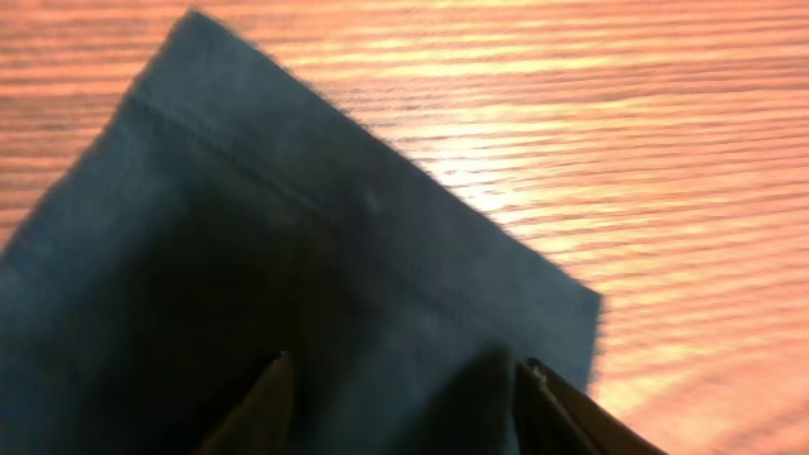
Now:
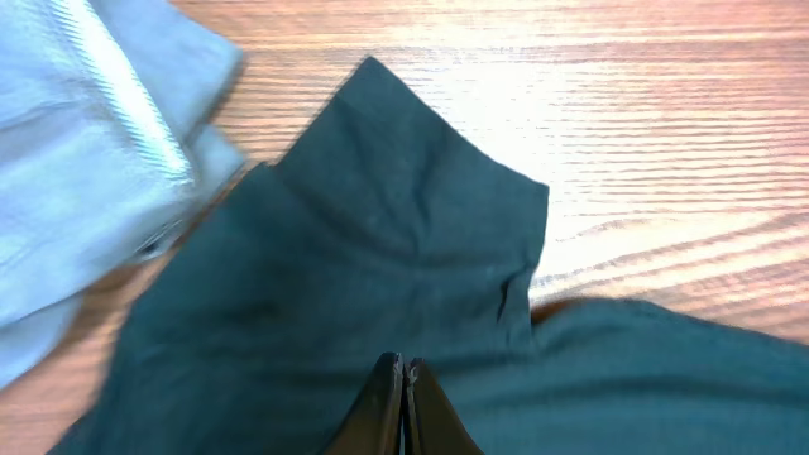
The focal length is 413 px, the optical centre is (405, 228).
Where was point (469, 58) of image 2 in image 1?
[429, 96]
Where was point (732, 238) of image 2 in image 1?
out of view
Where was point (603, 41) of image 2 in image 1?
[653, 59]
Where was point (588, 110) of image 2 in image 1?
[644, 179]
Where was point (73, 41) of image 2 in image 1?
out of view
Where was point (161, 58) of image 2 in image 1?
out of view
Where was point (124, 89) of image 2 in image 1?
out of view
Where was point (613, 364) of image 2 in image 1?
out of view
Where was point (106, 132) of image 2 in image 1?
out of view
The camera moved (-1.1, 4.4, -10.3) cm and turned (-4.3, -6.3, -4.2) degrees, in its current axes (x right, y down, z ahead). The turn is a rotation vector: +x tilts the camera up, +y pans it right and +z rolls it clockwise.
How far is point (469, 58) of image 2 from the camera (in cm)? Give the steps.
Same point in image 1: (429, 96)
Lens distortion: small
Without the rotation = (429, 96) rotated by (4.3, 6.3, 4.2) degrees = (488, 63)
Shift in x = 488 - 469 = 19 px
Pixels from centre = 488 - 405 = 83 px
Depth = (focal length × move right - pixels from centre × move ahead) / shift = (413 × (-1.1) - 83 × (-10.3)) / 19 = (-454.3 - (-854.9)) / 19 = 400.6 / 19 = 21.1 cm
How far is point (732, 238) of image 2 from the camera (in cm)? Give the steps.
Same point in image 1: out of view, so can't triangulate
Estimated depth ≈ 21.7 cm
